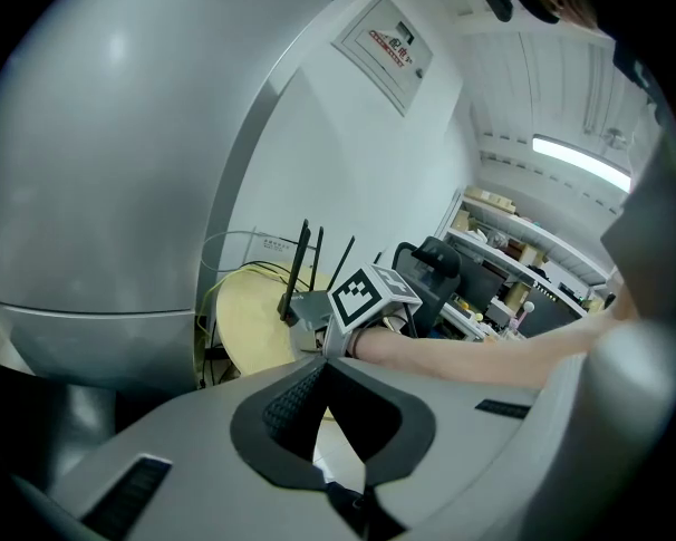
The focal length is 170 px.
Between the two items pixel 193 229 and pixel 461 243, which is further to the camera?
pixel 461 243

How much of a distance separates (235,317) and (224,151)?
30.7cm

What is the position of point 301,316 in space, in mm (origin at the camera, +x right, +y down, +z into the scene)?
(-78, 99, 351)

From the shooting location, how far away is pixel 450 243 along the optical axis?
7.353 feet

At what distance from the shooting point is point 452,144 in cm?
129.9

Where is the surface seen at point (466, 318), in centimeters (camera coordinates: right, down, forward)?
(113.1, 41.8, 125.4)

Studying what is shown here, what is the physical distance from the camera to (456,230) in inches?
70.41

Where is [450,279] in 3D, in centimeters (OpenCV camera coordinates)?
(77.1, 6.1, 104.5)

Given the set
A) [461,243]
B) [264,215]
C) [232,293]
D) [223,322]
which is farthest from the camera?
[461,243]

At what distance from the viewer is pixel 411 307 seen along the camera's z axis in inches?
7.37

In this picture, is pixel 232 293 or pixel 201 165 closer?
pixel 201 165

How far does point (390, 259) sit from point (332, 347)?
1110 millimetres

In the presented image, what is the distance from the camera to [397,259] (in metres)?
1.073

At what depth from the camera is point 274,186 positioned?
0.545m

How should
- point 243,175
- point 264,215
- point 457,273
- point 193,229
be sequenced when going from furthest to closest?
point 457,273
point 264,215
point 243,175
point 193,229

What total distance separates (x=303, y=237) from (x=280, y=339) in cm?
21.2

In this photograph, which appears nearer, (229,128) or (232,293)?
(229,128)

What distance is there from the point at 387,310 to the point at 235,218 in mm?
587

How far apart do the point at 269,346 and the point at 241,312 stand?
10.1 centimetres

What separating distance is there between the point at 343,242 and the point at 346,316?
70.7cm

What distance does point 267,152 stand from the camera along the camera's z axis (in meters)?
0.469

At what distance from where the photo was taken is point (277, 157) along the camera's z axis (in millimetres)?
496

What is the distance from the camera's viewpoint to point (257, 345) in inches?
10.95
